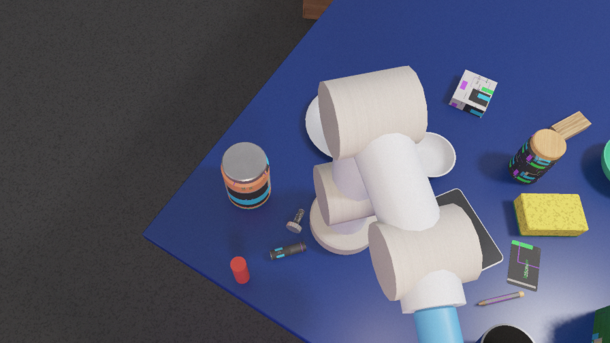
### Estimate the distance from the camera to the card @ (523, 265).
About 879 mm from the camera.

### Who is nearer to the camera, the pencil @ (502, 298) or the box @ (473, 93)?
The pencil is the nearer one.

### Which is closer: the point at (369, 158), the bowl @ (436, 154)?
The point at (369, 158) is in front.

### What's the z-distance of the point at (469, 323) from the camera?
Somewhere near 830 mm.

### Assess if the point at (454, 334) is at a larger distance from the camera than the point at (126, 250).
nope

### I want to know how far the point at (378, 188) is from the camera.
574 mm, roughly.

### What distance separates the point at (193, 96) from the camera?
1987 mm.

